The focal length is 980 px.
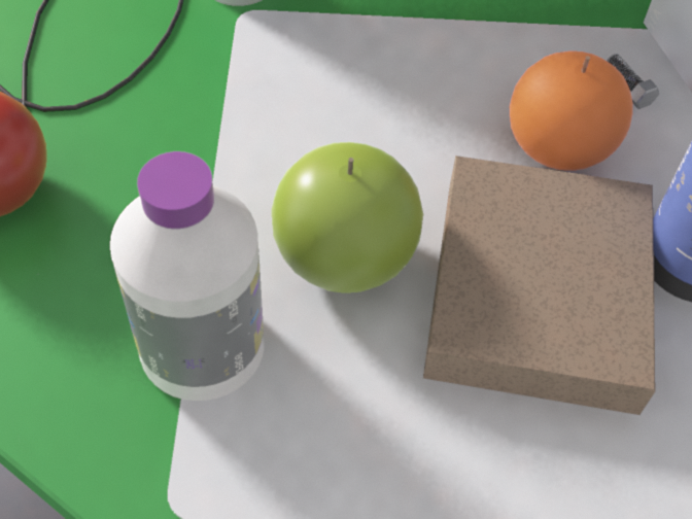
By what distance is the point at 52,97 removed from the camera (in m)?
0.600

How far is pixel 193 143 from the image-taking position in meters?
0.583

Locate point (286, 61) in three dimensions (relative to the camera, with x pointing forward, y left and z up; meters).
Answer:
(0.622, 0.038, 0.125)

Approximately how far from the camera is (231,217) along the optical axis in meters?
0.416

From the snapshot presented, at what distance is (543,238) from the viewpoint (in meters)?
0.517

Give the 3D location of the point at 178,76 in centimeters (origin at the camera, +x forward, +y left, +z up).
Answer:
(61.3, 10.5, 11.4)

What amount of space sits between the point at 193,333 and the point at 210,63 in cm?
24.7

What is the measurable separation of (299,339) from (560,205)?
0.157 meters

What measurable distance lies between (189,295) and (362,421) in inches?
4.85

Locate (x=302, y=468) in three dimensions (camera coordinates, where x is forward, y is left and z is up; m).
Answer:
(0.469, 0.021, -0.099)

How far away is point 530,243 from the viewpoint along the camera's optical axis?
515 mm

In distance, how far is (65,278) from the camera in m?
0.526

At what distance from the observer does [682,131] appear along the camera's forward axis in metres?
0.600

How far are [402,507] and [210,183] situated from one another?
0.589 feet

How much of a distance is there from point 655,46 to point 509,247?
217 millimetres

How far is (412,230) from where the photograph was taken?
48.8 cm

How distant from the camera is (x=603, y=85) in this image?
0.535 meters

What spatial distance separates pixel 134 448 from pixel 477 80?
1.019 ft
